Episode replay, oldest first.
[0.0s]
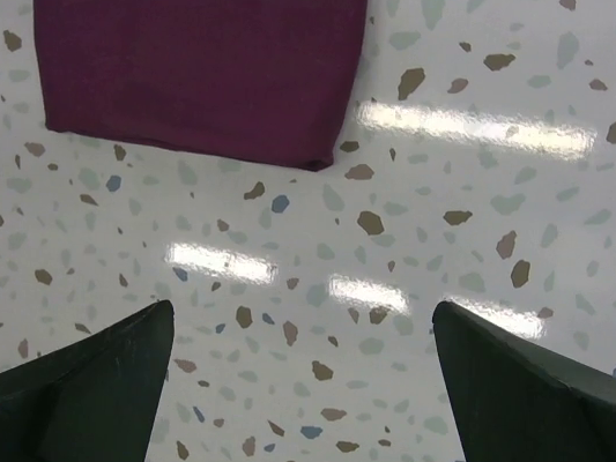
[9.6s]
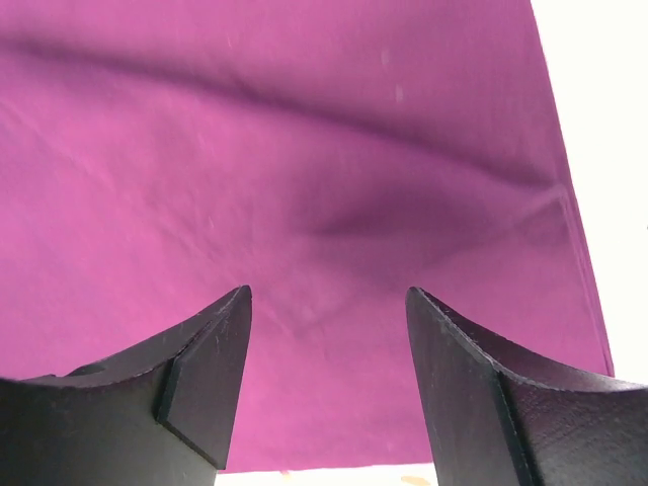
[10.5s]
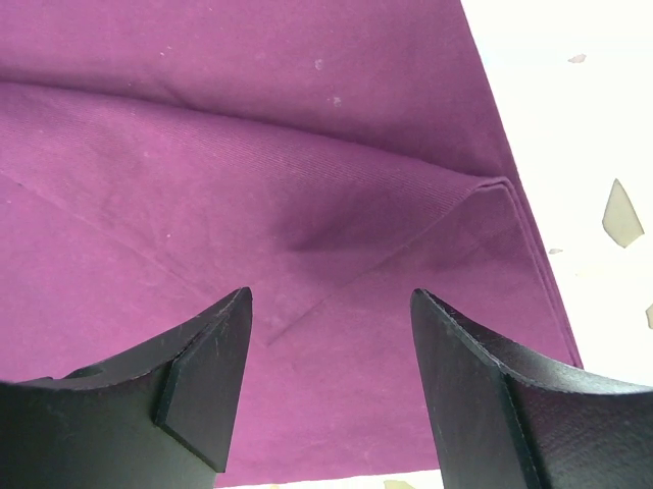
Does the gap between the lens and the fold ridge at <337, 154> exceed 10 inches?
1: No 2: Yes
1
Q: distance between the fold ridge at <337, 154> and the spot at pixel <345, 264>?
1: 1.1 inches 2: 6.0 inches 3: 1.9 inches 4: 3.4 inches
3
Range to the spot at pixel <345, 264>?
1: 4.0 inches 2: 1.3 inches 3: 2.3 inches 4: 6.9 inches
4
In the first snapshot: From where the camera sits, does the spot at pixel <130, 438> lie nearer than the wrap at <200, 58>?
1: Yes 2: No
1
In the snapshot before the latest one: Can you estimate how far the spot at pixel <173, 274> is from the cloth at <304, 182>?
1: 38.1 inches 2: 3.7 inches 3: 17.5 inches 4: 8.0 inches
2
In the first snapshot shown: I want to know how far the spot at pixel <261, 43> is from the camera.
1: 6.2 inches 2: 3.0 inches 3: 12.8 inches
3
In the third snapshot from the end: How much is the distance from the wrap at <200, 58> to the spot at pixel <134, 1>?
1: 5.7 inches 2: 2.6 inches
2
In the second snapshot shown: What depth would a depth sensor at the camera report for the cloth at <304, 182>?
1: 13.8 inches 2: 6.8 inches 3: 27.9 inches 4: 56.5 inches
2
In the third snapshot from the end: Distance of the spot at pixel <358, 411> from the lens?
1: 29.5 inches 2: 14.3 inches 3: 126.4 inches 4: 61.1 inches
2
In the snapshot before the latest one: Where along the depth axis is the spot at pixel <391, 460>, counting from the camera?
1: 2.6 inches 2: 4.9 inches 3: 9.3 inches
3
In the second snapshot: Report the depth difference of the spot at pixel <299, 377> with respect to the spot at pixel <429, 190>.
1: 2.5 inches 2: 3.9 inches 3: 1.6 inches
1
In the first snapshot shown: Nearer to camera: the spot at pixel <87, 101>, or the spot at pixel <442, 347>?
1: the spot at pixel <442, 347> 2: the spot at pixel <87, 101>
1
